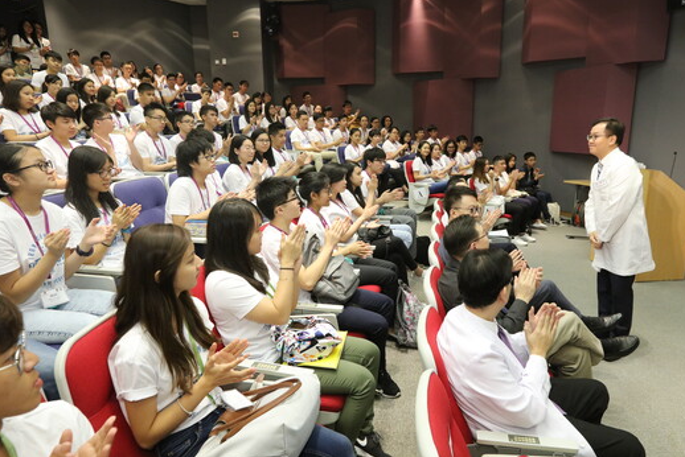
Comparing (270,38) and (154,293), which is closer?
(154,293)

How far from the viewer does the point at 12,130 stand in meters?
4.27

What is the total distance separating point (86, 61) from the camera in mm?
10856

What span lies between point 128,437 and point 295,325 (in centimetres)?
88

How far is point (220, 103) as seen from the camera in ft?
31.9

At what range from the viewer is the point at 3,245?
1.97 m

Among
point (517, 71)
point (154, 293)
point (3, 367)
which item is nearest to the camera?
point (3, 367)

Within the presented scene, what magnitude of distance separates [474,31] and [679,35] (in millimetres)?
3946

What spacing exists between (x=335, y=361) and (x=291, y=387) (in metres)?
0.46

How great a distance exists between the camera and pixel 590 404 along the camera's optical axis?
183 centimetres

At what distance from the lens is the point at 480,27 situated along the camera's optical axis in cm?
873

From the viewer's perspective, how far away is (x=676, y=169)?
5.84 meters

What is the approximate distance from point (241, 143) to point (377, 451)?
3.12 m

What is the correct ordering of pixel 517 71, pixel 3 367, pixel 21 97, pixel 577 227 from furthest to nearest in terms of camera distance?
pixel 517 71, pixel 577 227, pixel 21 97, pixel 3 367

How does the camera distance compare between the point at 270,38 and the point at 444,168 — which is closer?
the point at 444,168

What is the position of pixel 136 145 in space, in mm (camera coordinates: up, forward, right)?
(856, 4812, -2113)

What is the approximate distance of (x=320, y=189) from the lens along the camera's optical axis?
3.16m

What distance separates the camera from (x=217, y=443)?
4.39 ft

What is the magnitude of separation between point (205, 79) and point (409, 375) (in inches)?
487

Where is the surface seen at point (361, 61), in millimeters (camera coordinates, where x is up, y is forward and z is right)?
(4201, 11251, 501)

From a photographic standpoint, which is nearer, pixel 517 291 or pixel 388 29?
pixel 517 291

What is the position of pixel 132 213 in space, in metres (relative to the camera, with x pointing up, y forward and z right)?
(0.08, 2.55, -1.14)

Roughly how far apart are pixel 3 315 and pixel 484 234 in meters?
2.12
